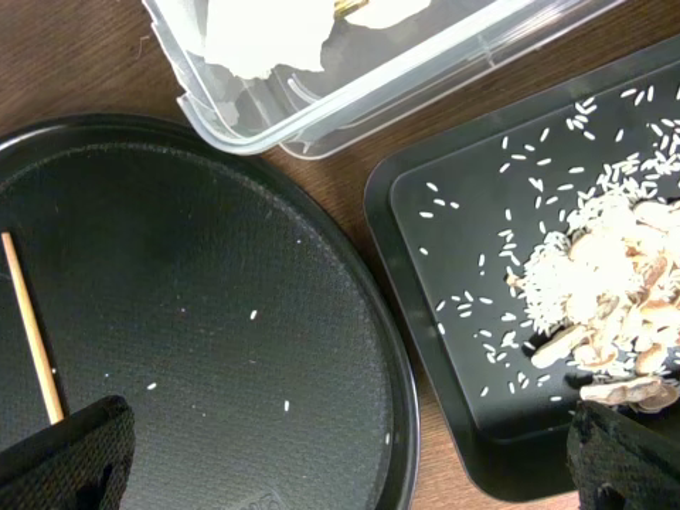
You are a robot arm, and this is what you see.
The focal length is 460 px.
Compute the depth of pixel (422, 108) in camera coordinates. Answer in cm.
24.4 cm.

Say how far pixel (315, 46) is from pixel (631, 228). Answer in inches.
7.3 in.

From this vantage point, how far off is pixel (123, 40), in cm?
27.1 cm.

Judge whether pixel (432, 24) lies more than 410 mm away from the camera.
Nope.

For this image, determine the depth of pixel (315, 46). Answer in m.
0.228 m.

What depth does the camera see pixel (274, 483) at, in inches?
11.6 in.

